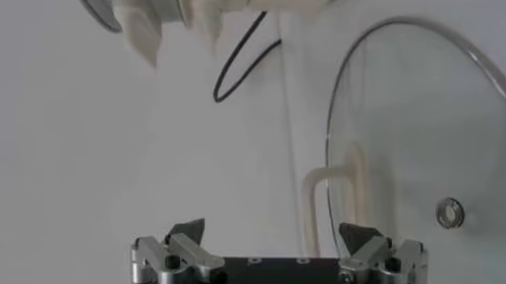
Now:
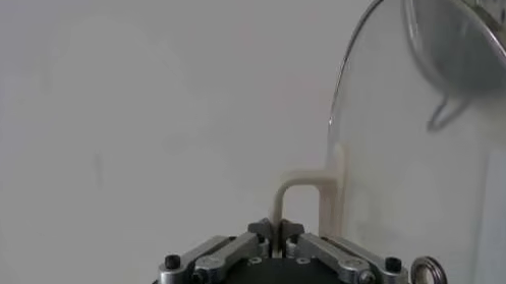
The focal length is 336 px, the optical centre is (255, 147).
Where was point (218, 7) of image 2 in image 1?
[21, 12]
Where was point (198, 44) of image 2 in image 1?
[5, 45]
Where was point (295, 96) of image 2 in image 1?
[103, 83]
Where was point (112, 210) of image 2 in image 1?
out of view
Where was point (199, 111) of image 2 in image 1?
[13, 105]
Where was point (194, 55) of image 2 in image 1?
[3, 55]
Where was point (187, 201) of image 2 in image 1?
[11, 192]
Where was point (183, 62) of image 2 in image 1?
out of view
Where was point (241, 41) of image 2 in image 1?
[46, 40]
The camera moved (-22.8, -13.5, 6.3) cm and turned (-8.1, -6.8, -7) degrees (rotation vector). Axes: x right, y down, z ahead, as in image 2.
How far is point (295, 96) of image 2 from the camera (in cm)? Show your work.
In image 1: (103, 83)
Lens distortion: small
With the camera's turn undone = (103, 83) rotated by (8.1, 6.8, 7) degrees = (155, 20)
Shift in x = 155 - 295 = -140 px
Pixels from centre = 155 - 255 = -100 px
Depth = (focal length * move right - pixels from centre * move ahead) / shift = (336 * (-22.8) - (-100) * 6.3) / (-140) = (-7660.8 - (-630)) / (-140) = -7030.8 / (-140) = 50.2 cm
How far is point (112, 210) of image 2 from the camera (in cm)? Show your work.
In image 1: out of view, so can't triangulate
Depth by eye: about 52.6 cm
